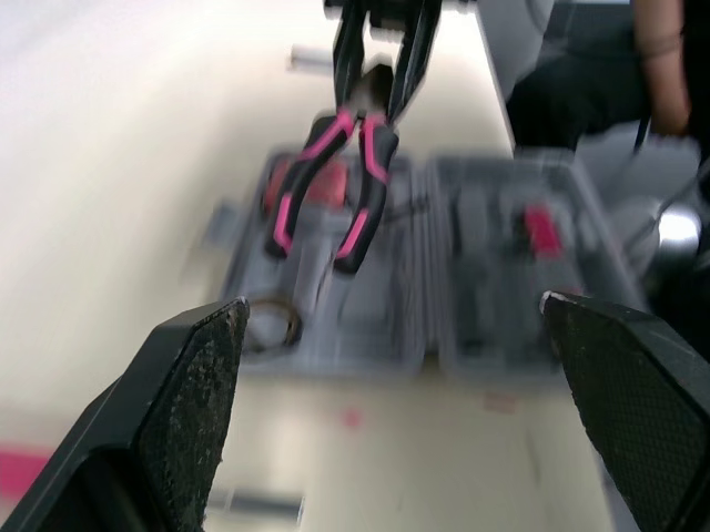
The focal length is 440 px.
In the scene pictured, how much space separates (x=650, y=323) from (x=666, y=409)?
0.053 feet

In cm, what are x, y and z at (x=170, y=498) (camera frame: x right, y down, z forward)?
(-2.7, 3.3, 6.1)

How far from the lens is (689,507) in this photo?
61 mm

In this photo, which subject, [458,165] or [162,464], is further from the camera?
[458,165]

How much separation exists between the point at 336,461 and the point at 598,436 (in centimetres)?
14.7

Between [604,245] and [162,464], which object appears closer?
[162,464]

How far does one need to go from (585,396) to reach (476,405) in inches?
5.69

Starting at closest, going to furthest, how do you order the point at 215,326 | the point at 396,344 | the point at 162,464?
the point at 162,464
the point at 215,326
the point at 396,344

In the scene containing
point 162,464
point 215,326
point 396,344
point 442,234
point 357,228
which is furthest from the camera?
point 442,234

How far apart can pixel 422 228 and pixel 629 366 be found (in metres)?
0.221

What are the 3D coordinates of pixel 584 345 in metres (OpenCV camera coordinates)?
(0.045, 0.016, 0.087)

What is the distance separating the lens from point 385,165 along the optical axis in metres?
0.219

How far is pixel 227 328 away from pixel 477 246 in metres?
0.227

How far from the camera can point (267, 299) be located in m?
0.253

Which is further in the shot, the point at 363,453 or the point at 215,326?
the point at 363,453

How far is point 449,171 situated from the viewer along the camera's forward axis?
0.334m

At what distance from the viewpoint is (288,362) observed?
226 millimetres

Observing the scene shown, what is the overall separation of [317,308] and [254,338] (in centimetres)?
3.9

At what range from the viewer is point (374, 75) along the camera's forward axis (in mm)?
248

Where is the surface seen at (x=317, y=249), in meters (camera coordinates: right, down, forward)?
(-0.026, -0.010, 0.283)

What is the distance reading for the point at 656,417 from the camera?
2.56 inches

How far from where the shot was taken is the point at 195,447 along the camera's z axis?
0.228ft

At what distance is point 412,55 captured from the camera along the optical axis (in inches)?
8.93
